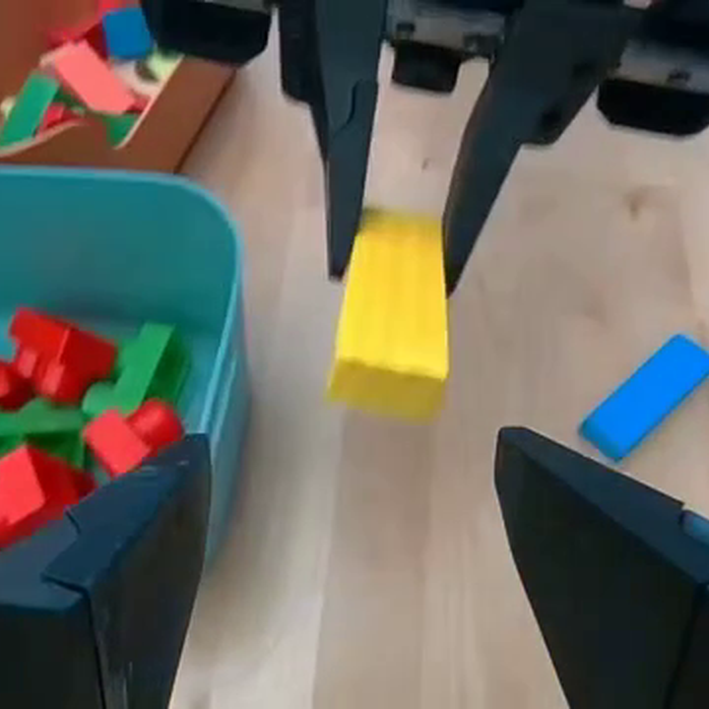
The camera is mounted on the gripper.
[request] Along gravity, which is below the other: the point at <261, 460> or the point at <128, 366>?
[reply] The point at <261, 460>.
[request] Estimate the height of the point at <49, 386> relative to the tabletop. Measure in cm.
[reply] Approx. 4 cm.
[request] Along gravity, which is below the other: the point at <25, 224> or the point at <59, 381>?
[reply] The point at <59, 381>.
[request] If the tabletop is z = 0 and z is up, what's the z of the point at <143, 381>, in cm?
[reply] Approx. 3 cm.
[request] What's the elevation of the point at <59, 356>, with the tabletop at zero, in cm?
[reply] Approx. 5 cm.
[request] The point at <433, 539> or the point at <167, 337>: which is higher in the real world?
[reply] The point at <167, 337>.
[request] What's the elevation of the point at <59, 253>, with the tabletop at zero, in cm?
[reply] Approx. 7 cm.
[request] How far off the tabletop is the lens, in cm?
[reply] Approx. 32 cm.
